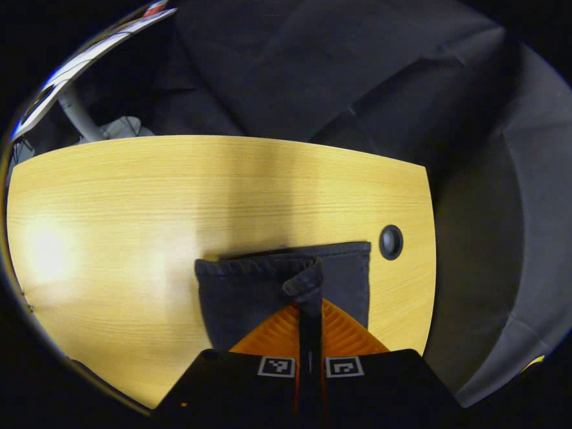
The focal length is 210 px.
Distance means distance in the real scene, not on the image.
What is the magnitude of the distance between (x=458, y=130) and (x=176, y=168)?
0.490m

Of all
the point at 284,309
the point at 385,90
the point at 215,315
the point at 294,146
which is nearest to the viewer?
the point at 284,309

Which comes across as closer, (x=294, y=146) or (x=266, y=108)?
(x=294, y=146)

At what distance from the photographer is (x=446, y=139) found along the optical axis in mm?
314

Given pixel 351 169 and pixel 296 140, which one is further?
pixel 296 140

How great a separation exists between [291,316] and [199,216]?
0.126m

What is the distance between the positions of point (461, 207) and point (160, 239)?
1.531ft

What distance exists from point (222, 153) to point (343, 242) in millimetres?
173

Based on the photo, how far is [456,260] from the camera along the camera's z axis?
0.293 m

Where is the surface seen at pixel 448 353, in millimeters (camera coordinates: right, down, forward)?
(364, 375, 258)

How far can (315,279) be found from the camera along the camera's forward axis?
148 millimetres

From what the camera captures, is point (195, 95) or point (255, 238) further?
point (195, 95)

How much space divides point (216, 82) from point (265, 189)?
1.964 feet

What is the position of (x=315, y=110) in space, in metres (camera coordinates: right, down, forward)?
(0.071, -0.329, 0.505)

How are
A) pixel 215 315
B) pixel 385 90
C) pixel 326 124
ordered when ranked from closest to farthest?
pixel 215 315 < pixel 385 90 < pixel 326 124

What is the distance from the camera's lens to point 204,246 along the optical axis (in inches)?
7.04

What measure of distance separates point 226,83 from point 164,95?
34.6cm

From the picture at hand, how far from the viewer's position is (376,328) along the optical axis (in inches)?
9.41

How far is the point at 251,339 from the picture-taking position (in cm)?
9.2

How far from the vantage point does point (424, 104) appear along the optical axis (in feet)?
1.085

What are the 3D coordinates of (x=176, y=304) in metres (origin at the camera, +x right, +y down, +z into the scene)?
(-0.108, 0.095, 0.159)

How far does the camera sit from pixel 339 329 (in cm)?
9.9

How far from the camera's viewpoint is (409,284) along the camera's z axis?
27.4cm
